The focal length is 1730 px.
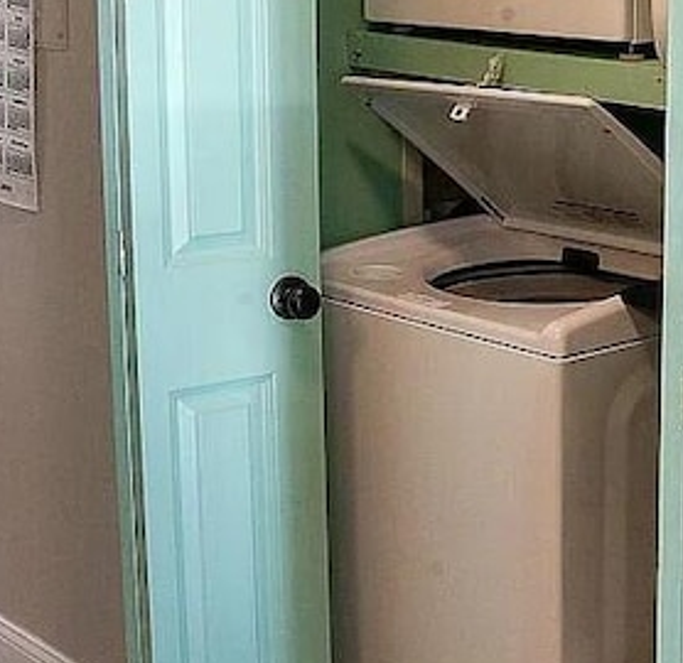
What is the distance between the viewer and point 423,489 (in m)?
2.74

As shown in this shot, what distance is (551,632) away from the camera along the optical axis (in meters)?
2.58

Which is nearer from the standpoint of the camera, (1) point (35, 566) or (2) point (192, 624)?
(2) point (192, 624)

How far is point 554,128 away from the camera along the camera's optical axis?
2721 mm

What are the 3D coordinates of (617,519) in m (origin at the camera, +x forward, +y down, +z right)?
(2.59, 0.28, 0.41)

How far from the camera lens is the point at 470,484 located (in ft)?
8.72

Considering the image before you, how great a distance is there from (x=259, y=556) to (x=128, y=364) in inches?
15.4

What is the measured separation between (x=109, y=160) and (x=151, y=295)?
8.0 inches

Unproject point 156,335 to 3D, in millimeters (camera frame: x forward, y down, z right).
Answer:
(2523, 4, -266)

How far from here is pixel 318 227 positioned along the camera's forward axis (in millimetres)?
2705

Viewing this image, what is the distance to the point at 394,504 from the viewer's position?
9.22 ft

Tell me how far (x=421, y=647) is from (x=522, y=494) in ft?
1.27

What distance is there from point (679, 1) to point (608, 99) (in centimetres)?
91

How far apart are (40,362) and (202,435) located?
2.50 ft

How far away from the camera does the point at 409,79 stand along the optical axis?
9.55ft

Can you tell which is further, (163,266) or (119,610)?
(119,610)

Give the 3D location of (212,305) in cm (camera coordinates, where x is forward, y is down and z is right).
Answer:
(258, -4, -19)

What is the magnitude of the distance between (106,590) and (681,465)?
1.69 meters

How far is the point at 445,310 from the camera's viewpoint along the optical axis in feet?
8.71

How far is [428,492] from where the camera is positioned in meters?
2.73

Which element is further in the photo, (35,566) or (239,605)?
(35,566)
